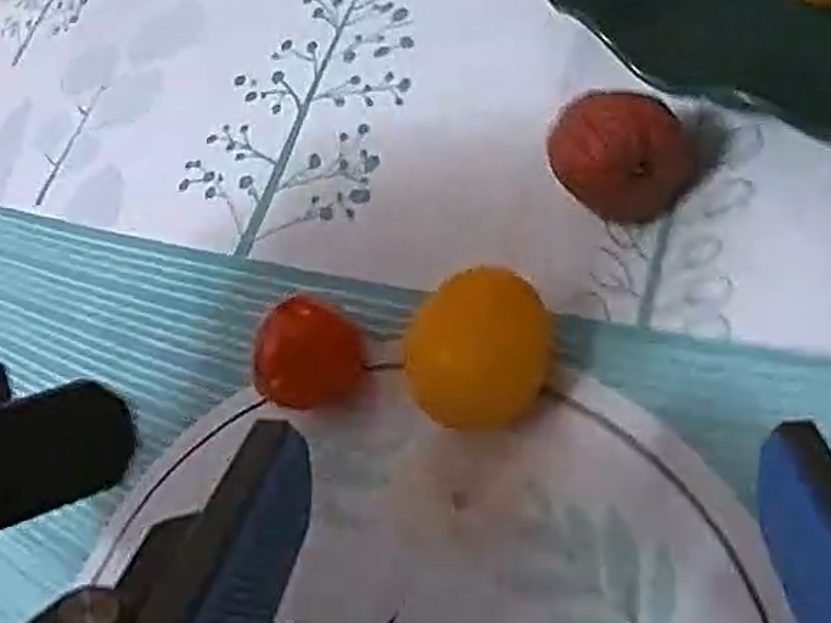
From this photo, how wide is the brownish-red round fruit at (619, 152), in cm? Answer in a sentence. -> The width of the brownish-red round fruit at (619, 152) is 3.5 cm.
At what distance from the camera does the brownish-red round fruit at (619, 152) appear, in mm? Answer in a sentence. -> The brownish-red round fruit at (619, 152) sits 196 mm from the camera.
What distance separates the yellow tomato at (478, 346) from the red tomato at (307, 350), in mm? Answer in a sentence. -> The yellow tomato at (478, 346) and the red tomato at (307, 350) sit about 49 mm from each other.
